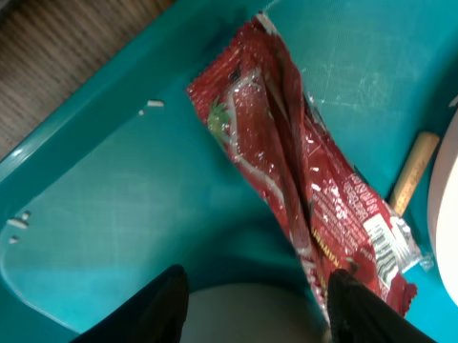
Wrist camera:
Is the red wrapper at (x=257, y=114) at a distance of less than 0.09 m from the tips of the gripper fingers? yes
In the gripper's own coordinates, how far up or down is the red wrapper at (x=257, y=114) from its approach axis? up 0.045 m
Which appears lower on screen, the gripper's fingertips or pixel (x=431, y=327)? pixel (x=431, y=327)
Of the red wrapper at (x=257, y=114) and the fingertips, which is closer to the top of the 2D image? the red wrapper at (x=257, y=114)
